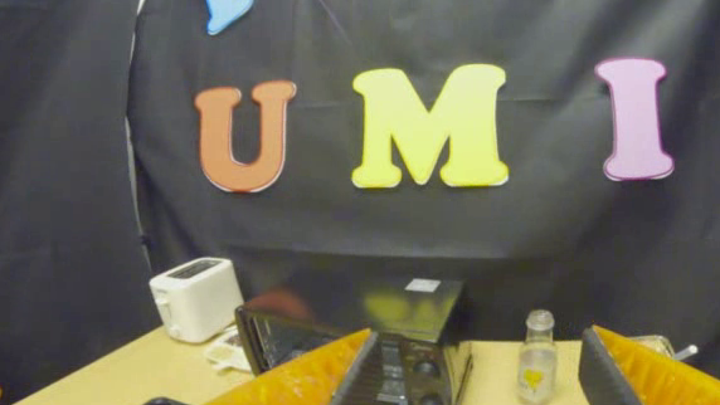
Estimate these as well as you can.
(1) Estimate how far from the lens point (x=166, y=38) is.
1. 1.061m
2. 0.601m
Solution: 1.
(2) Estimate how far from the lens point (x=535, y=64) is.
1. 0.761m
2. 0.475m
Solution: 1.
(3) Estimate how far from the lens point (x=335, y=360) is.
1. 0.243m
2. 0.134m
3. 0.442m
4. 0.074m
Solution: 2.
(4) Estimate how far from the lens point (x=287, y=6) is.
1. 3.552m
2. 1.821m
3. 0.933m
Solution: 3.
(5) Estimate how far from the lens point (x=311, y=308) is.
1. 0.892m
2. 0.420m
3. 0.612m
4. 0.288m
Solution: 3.
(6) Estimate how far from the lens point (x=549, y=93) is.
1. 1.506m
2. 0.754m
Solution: 2.
